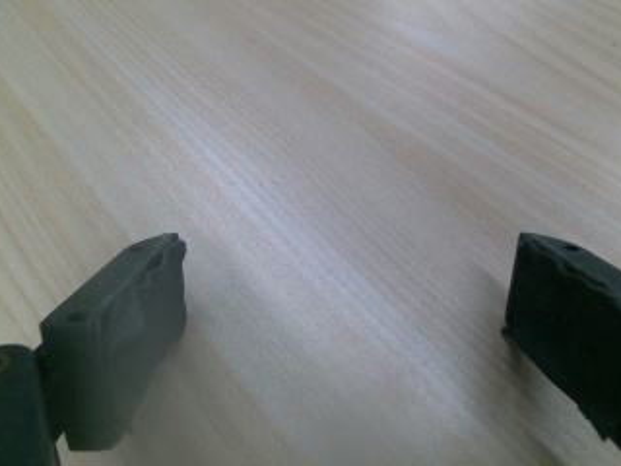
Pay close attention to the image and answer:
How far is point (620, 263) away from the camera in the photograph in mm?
112

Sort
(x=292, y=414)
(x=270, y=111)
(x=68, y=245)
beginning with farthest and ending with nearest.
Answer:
(x=270, y=111), (x=68, y=245), (x=292, y=414)

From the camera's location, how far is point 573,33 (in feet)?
0.511

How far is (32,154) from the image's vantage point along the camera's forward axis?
129 mm

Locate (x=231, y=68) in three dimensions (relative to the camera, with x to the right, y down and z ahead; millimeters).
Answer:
(-27, -57, 147)

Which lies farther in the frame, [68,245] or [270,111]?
[270,111]

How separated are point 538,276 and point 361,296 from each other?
1.65 inches

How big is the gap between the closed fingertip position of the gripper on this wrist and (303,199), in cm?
2.1

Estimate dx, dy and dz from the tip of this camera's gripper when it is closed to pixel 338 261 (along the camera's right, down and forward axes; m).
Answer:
(-0.001, 0.001, 0.000)

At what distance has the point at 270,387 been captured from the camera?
0.097m

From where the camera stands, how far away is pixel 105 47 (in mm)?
152

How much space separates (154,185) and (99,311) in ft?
0.226

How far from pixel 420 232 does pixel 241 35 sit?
0.099 metres

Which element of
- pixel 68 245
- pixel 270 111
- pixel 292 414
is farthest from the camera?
pixel 270 111

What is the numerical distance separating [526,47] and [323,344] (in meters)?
0.131

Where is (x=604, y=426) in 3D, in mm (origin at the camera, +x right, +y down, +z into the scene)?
(46, 30, 65)

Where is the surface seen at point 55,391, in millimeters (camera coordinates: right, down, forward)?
(-37, 23, 60)

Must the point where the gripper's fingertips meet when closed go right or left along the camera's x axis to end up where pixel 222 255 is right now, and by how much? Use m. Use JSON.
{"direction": "left", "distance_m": 0.032}

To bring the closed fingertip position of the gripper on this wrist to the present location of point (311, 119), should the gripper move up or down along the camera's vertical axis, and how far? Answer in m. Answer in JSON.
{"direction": "up", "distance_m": 0.043}

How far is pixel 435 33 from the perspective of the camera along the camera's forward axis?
0.156 meters

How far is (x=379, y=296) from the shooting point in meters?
0.108

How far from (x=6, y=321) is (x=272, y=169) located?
0.079m

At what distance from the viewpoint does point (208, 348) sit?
10.1 cm

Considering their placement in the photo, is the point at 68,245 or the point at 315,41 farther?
the point at 315,41

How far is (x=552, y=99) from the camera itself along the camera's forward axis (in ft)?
0.459

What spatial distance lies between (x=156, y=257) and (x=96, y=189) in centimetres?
5.8
